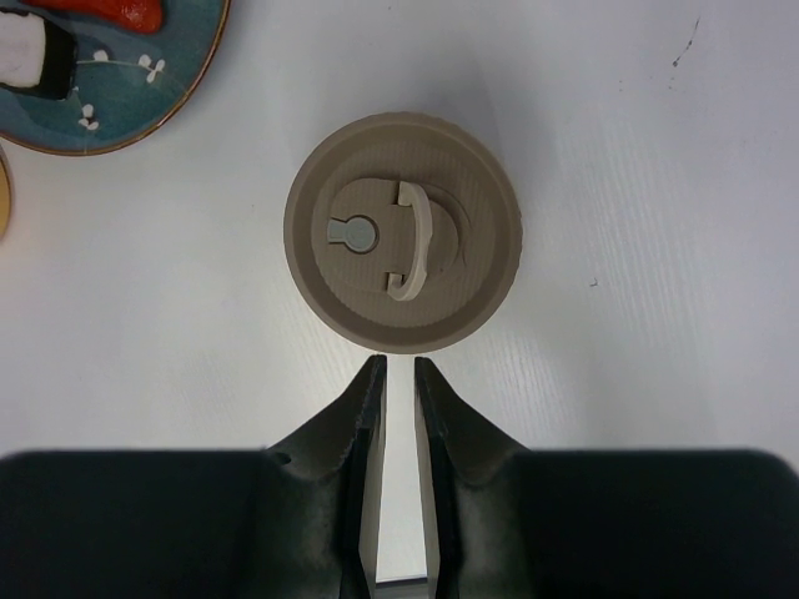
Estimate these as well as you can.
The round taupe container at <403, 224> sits 9.9 centimetres from the gripper's fingertips.
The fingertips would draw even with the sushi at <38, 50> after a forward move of 19.6 centimetres.
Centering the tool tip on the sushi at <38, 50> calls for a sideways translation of 19.7 centimetres left.
